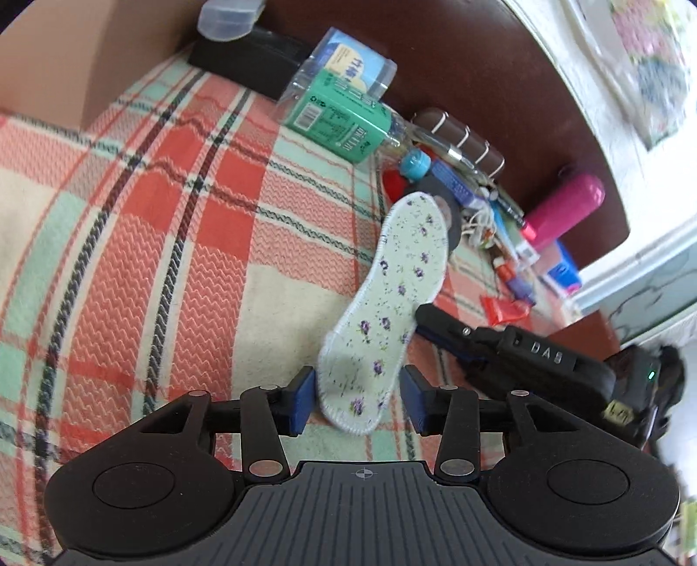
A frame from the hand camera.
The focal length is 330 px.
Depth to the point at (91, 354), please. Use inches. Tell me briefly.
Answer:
Its depth is about 3.9 inches.
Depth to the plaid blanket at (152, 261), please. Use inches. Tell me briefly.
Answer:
Its depth is about 5.3 inches.
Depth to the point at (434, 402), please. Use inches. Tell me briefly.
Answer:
Its depth is about 3.9 inches.
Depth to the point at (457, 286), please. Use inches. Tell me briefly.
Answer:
Its depth is about 12.8 inches.
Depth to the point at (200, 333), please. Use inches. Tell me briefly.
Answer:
Its depth is about 5.5 inches.
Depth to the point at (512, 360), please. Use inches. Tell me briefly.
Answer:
Its depth is about 7.2 inches.
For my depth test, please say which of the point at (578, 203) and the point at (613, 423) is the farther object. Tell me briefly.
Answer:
The point at (578, 203) is the farther one.
